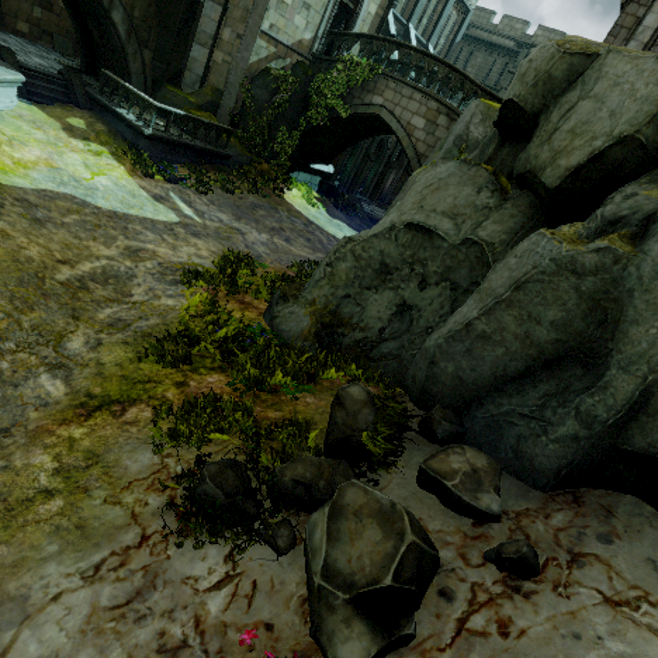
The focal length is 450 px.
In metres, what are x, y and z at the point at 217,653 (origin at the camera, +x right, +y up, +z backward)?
(-0.83, -2.39, -3.38)

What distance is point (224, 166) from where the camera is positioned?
1848 centimetres

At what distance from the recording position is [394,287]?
8.28 metres

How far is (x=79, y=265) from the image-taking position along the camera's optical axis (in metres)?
8.99

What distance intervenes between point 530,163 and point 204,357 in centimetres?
591

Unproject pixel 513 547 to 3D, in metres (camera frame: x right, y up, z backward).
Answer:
(1.54, -1.82, -3.86)

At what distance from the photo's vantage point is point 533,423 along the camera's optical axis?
15.4 feet

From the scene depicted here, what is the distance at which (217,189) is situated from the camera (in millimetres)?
16719

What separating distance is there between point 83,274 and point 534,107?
865 cm

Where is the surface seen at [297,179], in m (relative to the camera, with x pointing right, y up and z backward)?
(-1.68, 7.86, -23.22)

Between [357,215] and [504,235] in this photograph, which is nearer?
[504,235]

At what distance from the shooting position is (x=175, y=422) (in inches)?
225

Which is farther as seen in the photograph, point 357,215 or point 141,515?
point 357,215

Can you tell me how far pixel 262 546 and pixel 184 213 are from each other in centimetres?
1192

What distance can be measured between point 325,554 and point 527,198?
5.97m

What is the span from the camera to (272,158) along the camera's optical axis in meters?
20.4

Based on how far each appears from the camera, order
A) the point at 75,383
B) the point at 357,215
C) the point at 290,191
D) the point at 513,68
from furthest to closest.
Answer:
the point at 513,68 → the point at 357,215 → the point at 290,191 → the point at 75,383

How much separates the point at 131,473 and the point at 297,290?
4.94m

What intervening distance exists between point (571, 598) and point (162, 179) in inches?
602

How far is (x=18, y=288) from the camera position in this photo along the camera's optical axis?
24.3ft

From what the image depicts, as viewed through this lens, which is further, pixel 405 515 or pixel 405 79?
pixel 405 79

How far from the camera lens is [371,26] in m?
22.1

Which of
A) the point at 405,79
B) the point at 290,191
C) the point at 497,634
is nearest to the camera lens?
the point at 497,634
